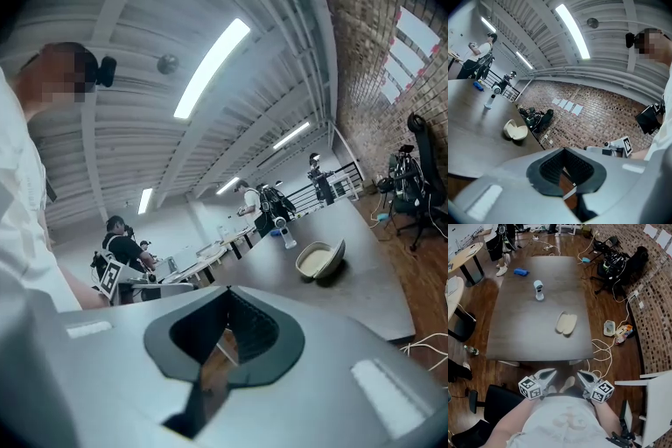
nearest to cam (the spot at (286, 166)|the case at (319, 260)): The case at (319, 260)
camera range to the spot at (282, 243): 0.80 m
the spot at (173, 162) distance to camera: 2.75 m
